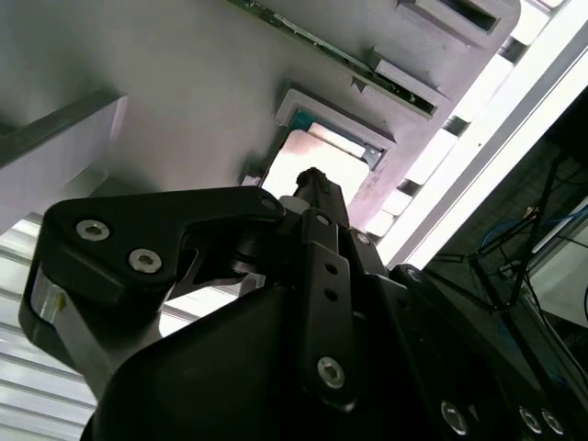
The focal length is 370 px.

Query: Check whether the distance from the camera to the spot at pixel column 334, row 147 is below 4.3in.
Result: no
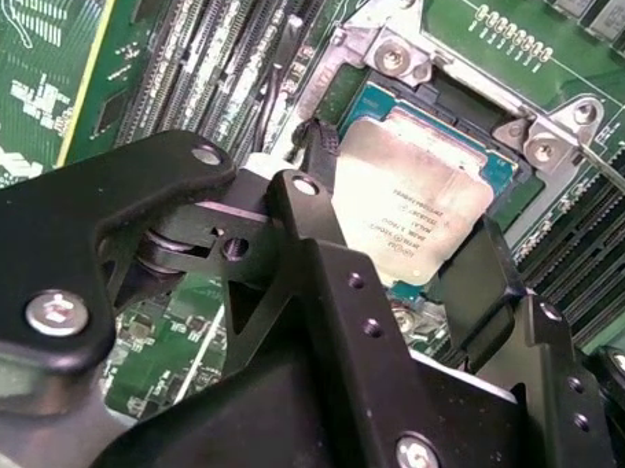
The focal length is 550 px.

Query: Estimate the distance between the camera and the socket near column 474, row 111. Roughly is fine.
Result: 6in
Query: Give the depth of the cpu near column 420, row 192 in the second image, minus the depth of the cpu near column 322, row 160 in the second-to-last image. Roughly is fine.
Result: -1in
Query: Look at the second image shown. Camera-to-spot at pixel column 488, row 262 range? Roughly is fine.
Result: 5in
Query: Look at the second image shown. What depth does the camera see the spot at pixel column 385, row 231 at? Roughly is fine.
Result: 6in
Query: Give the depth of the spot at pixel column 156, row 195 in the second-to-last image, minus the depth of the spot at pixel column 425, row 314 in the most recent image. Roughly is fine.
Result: -3in
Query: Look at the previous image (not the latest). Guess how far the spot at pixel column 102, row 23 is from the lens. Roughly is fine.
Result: 6in
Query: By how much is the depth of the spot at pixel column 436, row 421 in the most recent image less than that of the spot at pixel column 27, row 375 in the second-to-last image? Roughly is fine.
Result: 9in
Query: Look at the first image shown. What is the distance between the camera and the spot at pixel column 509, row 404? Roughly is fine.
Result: 3in
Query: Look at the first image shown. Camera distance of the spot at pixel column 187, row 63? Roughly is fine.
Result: 7in
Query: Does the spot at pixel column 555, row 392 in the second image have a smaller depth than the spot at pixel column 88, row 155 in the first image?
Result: yes
